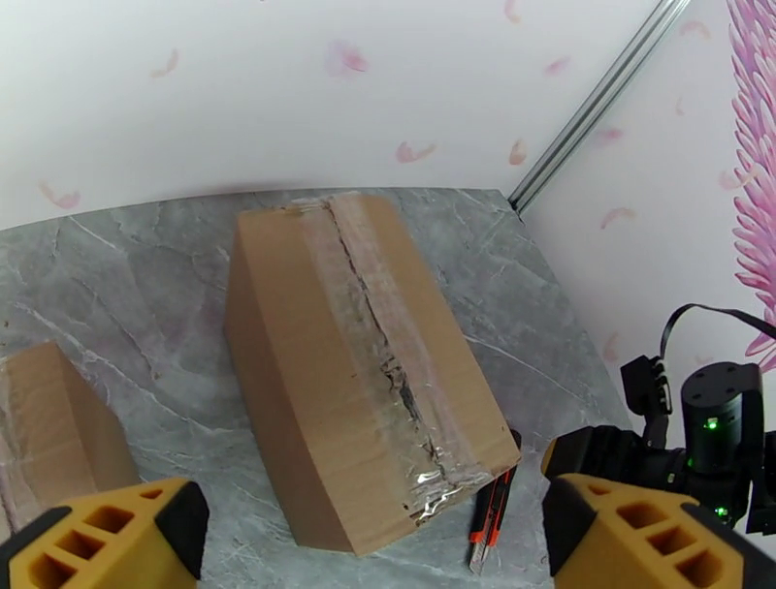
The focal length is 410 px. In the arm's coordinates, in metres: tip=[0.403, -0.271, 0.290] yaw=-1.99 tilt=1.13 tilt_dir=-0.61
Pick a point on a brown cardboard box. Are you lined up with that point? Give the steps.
Brown cardboard box: at (63, 445)
Spot straight below the gripper: (259, 531)
Offset right in the image ≈ -0.129 m
Offset up in the image ≈ 0.014 m
Image right, in the arm's axes = (cos(yaw), sin(yaw)) = (cos(-1.99), sin(-1.99)) = (-0.407, -0.913)
Image up, in the arm's axes = (-sin(yaw), cos(yaw)) = (0.913, -0.407)
Move = offset right × image right + offset up × image up = -0.129 × (-0.407, -0.913) + 0.014 × (0.913, -0.407) = (0.065, 0.112) m
Goal = tip + move = (0.403, -0.271) + (0.065, 0.112) = (0.468, -0.159) m
Length of the move = √(0.065² + 0.112²) = 0.129 m
Lined up (within 0.02 m)? 0.129 ≥ 0.02, so no
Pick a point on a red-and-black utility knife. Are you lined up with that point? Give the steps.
Red-and-black utility knife: at (491, 498)
Spot straight below the gripper: (259, 531)
Offset right in the image ≈ 0.233 m
Offset up in the image ≈ 0.040 m
Image right, in the arm's axes = (cos(yaw), sin(yaw)) = (cos(-1.99), sin(-1.99)) = (-0.407, -0.913)
Image up, in the arm's axes = (-sin(yaw), cos(yaw)) = (0.913, -0.407)
Move = offset right × image right + offset up × image up = 0.233 × (-0.407, -0.913) + 0.040 × (0.913, -0.407) = (-0.058, -0.229) m
Goal = tip + move = (0.403, -0.271) + (-0.058, -0.229) = (0.345, -0.500) m
Length of the move = √((-0.058)² + (-0.229)²) = 0.236 m
Lined up (within 0.02 m)? 0.236 ≥ 0.02, so no
